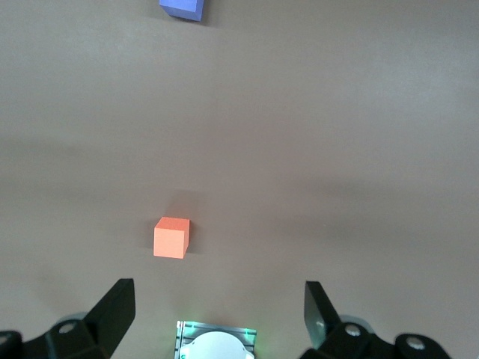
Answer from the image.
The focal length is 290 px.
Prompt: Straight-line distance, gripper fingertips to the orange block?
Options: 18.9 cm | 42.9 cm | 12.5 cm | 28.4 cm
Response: 42.9 cm

